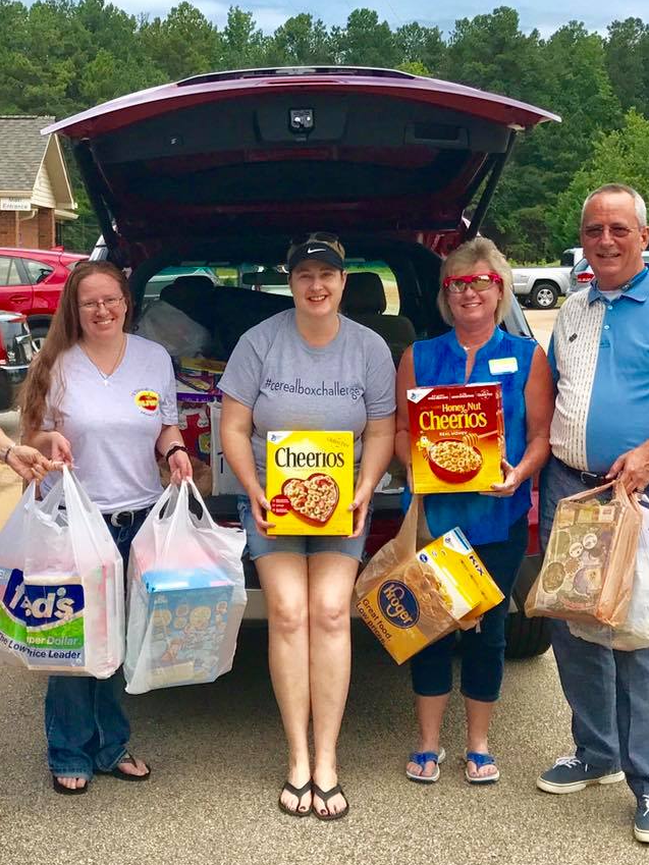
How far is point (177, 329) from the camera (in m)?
4.35
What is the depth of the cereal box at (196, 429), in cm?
395.7
